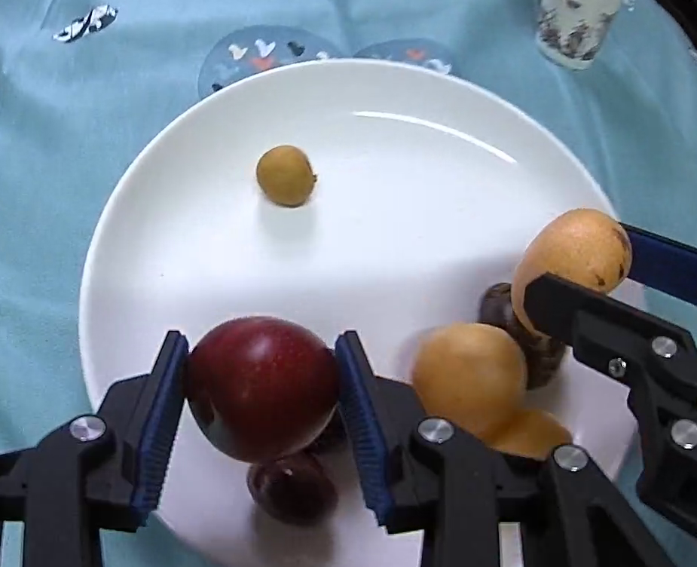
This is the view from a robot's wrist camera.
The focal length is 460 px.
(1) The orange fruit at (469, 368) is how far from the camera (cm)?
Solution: 16
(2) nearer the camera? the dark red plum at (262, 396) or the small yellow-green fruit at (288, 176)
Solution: dark red plum
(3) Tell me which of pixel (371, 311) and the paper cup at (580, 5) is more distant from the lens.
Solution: paper cup at (580, 5)
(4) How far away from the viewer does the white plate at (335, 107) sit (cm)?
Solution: 23
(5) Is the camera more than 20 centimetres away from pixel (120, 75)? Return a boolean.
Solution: true
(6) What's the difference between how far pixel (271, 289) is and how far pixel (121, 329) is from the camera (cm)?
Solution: 4
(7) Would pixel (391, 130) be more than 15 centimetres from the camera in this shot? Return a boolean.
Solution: true
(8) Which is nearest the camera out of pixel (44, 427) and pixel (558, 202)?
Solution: pixel (44, 427)
